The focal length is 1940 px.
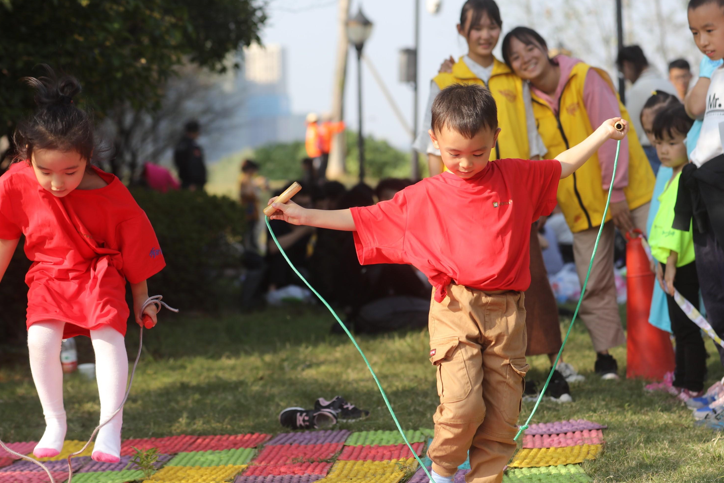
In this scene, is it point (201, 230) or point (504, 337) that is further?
point (201, 230)

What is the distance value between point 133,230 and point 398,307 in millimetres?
8701

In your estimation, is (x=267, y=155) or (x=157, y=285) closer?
(x=157, y=285)

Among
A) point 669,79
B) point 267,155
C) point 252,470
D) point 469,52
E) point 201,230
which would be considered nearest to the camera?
point 252,470

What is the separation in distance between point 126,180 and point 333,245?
17.6 metres

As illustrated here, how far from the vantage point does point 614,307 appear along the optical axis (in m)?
11.3

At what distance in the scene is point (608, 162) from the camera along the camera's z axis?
35.3 ft

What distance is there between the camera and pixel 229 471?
8.40 m

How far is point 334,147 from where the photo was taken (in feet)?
204

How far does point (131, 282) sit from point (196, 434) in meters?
2.88

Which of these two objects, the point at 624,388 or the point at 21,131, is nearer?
the point at 21,131

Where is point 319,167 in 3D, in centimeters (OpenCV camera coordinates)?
(-69, -119, 3131)

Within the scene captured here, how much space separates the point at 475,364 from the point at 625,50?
10.2m

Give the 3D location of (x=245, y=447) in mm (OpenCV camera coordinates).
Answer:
(-562, 996, 9365)

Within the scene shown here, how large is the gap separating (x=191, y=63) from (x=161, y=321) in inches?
185

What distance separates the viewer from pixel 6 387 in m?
13.1

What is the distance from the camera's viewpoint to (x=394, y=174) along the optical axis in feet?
192

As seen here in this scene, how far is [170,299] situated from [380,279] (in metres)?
3.67

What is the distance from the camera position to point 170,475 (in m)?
8.38

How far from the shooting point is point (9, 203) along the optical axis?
7.05m

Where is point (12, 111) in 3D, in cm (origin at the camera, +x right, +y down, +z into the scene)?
(-245, -91, 1368)

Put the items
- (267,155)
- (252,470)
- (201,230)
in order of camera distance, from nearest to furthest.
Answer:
1. (252,470)
2. (201,230)
3. (267,155)

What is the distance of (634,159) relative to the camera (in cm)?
1123
